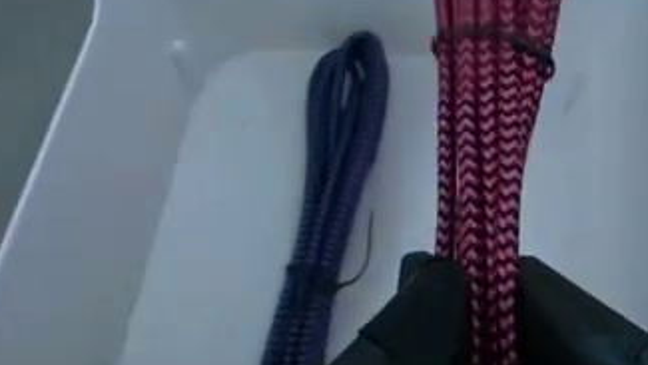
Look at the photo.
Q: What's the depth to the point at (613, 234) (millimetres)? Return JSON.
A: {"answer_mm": 175}
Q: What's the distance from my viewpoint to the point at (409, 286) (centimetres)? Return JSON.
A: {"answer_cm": 9}
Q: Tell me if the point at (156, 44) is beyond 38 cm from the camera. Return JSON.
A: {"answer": false}
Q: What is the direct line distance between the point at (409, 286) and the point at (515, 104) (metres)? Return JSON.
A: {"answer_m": 0.03}
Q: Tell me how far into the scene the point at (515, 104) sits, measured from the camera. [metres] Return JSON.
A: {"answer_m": 0.10}
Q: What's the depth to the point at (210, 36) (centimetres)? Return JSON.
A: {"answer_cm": 21}
